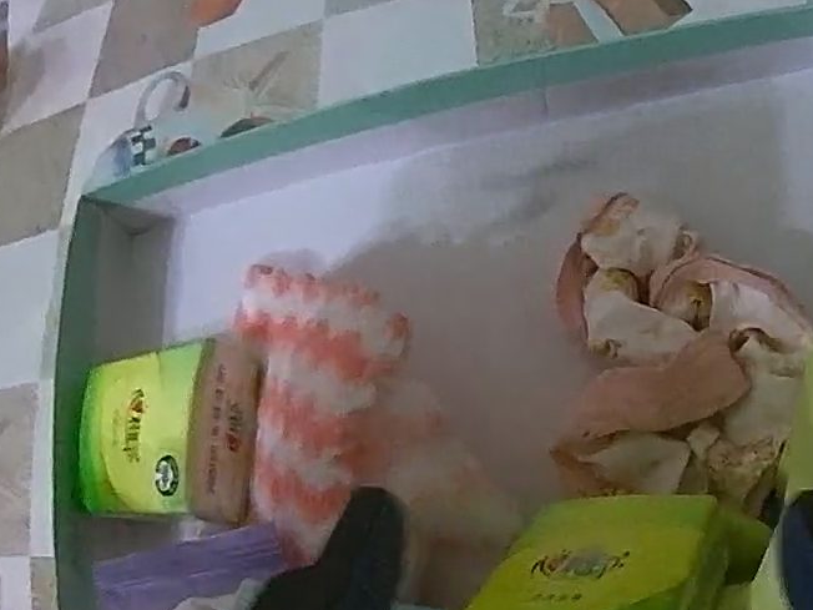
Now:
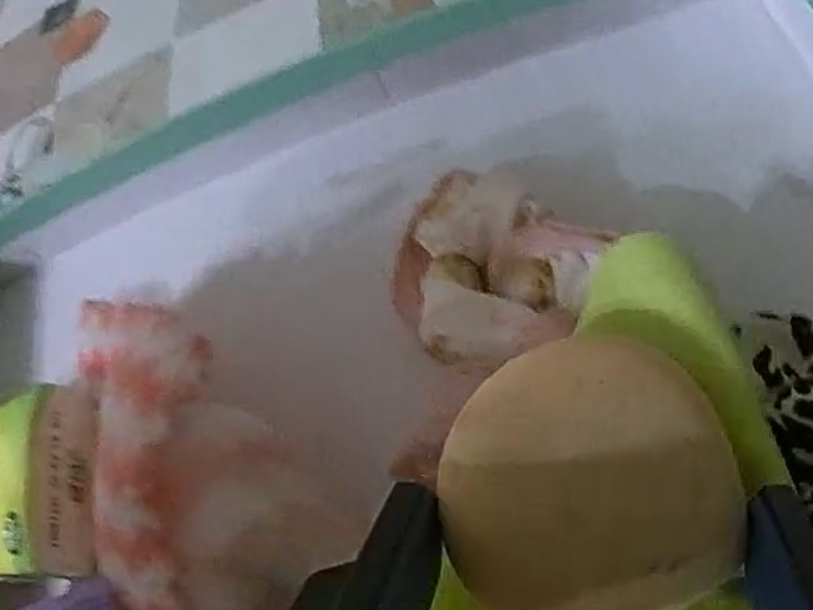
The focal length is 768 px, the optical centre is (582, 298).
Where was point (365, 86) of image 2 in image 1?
[529, 99]
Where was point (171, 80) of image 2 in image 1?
[321, 57]
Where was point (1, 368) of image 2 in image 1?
[129, 313]
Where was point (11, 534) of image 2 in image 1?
[165, 476]
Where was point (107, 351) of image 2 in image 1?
[279, 315]
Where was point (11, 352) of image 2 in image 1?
[141, 299]
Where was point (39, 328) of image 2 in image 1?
[174, 279]
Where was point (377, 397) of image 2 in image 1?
[525, 382]
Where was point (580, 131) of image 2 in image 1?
[720, 168]
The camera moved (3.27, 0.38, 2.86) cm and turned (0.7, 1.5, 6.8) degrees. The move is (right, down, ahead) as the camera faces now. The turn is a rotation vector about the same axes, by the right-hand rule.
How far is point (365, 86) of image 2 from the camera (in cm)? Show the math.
Match in image 1: (529, 99)
Lens distortion: too large to triangulate
Depth ≈ 21.3 cm
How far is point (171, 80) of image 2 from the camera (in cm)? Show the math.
Match in image 1: (321, 57)
Lens distortion: too large to triangulate
Depth ≈ 24.8 cm
